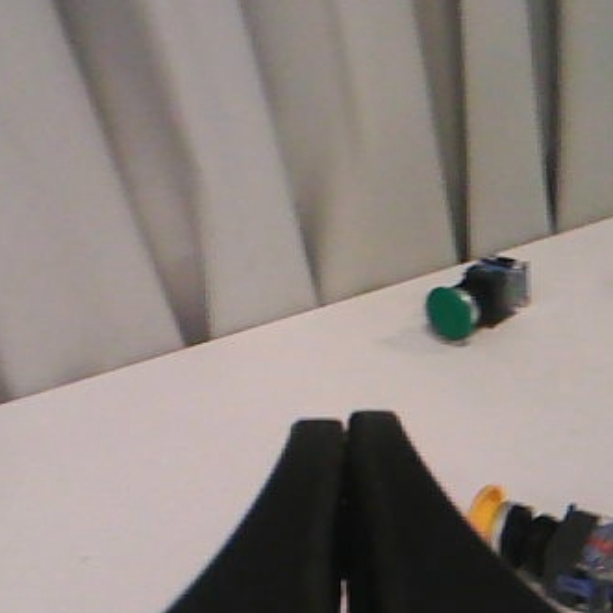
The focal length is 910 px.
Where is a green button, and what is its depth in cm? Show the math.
Position in the image: (450, 308)
Endpoints: (428, 313), (478, 313)
Size in pixels = 478 − 428 = 50 px
Physical size ≈ 3.4 cm
Depth = focal length × physical size / size in pixels = 910 × 3.4 / 50 = 61.9 cm
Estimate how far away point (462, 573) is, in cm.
8.1
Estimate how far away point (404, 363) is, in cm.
59.0
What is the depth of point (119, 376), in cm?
63.0
